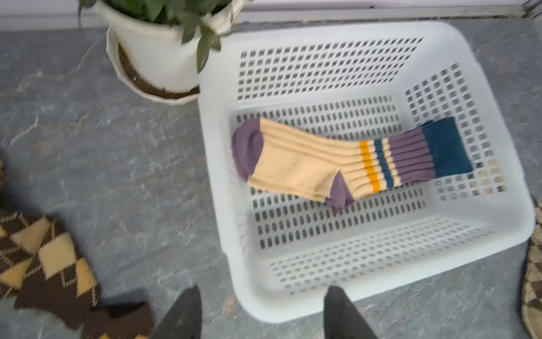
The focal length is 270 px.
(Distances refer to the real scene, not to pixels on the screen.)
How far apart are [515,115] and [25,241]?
0.749 meters

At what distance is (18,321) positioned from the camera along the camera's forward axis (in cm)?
27.4

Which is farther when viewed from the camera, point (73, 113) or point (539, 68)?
point (539, 68)

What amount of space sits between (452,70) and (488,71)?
0.210 meters

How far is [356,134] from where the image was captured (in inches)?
16.28

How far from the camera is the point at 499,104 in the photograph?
19.32 inches

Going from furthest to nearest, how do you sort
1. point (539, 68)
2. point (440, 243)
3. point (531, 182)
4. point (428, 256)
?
1. point (539, 68)
2. point (531, 182)
3. point (440, 243)
4. point (428, 256)

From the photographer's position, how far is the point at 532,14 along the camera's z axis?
1.908 feet

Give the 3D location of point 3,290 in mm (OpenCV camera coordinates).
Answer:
(-276, 116, 268)

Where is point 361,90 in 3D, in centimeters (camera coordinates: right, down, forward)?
(14.0, -11.8, 42.1)

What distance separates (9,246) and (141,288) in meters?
0.138

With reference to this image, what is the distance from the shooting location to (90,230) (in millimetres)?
305

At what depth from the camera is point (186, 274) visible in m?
0.321

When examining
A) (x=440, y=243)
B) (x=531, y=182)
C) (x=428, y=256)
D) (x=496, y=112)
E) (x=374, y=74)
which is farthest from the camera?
(x=531, y=182)

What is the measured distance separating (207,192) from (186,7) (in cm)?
20.5

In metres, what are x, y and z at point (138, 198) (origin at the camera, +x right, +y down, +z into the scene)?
(-0.163, 0.033, 0.324)

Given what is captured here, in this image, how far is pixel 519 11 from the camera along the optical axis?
57.6cm

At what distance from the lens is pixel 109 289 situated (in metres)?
0.299

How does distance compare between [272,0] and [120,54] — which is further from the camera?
[272,0]

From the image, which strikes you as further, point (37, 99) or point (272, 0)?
point (272, 0)

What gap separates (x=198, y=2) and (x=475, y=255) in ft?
1.153

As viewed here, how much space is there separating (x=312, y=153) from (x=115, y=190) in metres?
0.255

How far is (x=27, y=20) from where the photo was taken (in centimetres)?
33.2
